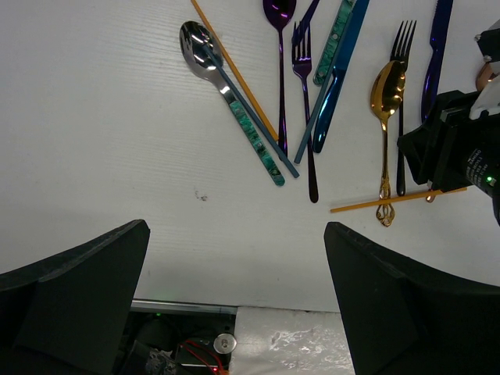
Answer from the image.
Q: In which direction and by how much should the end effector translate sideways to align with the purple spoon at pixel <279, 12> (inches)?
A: 1.6 inches to the right
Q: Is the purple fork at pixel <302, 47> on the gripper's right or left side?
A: right
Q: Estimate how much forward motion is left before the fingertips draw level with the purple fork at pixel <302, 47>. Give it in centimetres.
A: 27.9 centimetres
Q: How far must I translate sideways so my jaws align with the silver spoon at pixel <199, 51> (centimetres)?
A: 4.7 centimetres to the left
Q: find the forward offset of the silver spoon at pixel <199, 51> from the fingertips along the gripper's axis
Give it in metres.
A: 0.245 metres
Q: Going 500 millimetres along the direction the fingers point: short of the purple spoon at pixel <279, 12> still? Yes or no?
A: no
